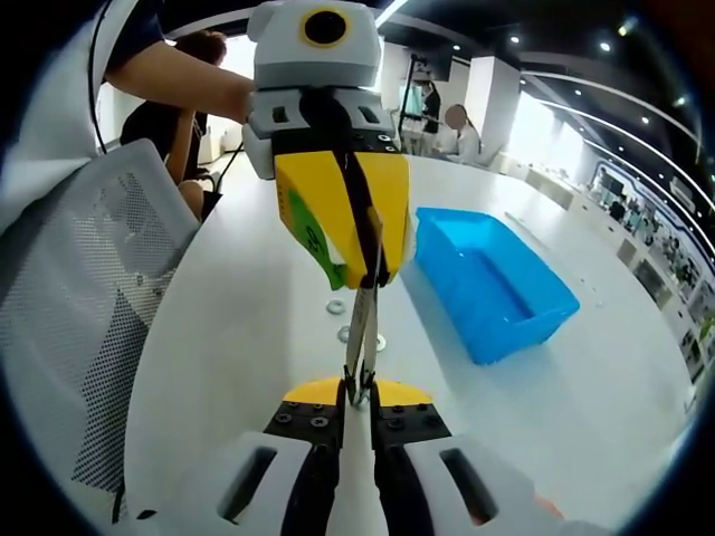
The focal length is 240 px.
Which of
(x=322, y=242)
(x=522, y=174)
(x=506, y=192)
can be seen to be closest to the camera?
(x=322, y=242)

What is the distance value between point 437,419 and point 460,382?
95 millimetres

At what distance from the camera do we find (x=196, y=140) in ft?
2.359

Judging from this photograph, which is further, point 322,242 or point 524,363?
point 524,363

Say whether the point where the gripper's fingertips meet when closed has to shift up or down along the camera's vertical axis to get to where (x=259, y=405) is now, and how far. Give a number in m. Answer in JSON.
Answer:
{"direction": "down", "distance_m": 0.020}

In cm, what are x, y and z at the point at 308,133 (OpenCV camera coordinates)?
(-2.1, -5.7, 8.3)

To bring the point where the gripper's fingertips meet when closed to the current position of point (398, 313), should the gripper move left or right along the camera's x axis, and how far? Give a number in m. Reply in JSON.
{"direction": "right", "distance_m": 0.028}

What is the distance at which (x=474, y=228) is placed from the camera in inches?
10.63

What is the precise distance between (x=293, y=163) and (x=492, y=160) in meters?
2.659

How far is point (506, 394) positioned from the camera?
0.459ft

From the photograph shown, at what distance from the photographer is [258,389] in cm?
13.0

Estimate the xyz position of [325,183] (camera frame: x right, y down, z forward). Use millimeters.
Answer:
(-11, -29, 71)

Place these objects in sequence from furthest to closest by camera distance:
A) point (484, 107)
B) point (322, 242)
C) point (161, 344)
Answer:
point (484, 107) > point (161, 344) > point (322, 242)

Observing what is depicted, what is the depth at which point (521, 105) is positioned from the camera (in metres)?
2.723

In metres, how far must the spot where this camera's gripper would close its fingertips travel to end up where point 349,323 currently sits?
0.064

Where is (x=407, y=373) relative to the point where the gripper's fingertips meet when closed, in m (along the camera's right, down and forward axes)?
(0.029, 0.008, 0.028)

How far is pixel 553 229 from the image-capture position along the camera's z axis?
45.3 cm

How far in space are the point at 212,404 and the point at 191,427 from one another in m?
0.024

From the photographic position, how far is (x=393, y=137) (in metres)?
0.095

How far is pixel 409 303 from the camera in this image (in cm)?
20.8

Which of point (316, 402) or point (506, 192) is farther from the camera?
point (506, 192)

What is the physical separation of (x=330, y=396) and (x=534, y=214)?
670mm

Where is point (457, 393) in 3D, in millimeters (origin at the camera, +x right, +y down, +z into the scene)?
(69, 85, 142)

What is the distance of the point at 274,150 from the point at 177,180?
0.787 meters

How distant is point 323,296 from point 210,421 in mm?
137

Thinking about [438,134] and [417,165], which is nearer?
[417,165]

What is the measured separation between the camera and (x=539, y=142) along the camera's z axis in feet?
10.263
